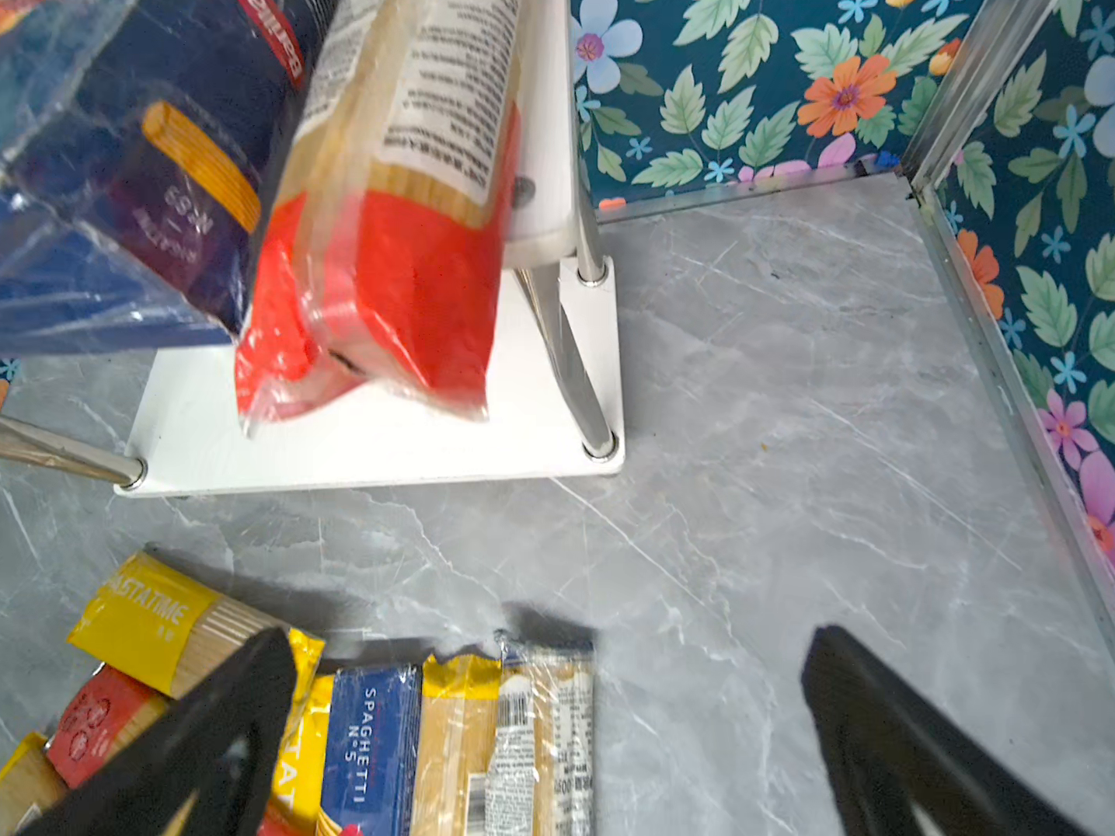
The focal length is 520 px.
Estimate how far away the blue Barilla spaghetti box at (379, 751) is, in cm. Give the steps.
Physical size ≈ 7.2 cm
Edge pixels: (326, 746), (416, 756)
Size in pixels = √((416 - 326)² + (756 - 746)²) = 91 px
Distance = focal length × physical size / size in pixels = 520 × 7.2 / 91 = 41.1 cm
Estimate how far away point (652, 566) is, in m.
0.452
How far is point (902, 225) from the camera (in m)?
0.534
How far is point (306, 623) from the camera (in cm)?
48.9
